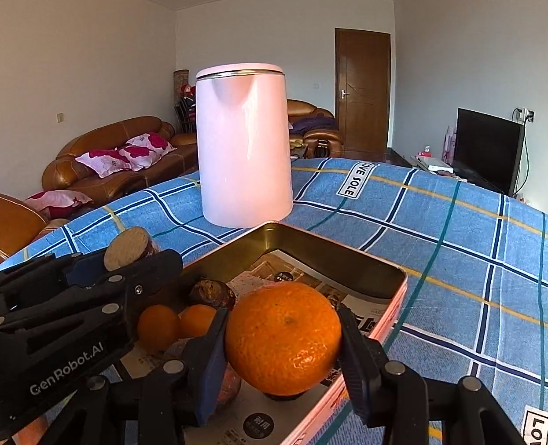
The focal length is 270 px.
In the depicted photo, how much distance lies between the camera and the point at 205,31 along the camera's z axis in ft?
11.445

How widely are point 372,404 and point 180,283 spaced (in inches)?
7.17

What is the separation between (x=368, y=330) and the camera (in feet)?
0.615

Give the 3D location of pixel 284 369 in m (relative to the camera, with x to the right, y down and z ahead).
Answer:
(0.003, 0.048, 0.080)

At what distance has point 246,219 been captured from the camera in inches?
14.15

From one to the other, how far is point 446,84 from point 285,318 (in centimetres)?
289.9

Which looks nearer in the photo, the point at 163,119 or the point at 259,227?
the point at 259,227

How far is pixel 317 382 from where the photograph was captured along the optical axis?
3.34 inches

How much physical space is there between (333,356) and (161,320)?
137 millimetres

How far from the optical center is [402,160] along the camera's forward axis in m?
3.437

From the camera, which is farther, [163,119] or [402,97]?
[163,119]

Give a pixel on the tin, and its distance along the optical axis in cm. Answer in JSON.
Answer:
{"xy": [371, 267], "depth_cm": 21.3}

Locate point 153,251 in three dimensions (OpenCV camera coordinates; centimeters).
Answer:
(-6.9, 1.6, 14.3)

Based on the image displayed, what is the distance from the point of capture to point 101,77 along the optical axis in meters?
2.377

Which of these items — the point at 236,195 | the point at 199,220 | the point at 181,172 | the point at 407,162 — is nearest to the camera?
the point at 236,195

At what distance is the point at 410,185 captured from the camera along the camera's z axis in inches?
14.43

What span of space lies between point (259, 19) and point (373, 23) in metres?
1.760

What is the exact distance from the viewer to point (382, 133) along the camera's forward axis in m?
4.005
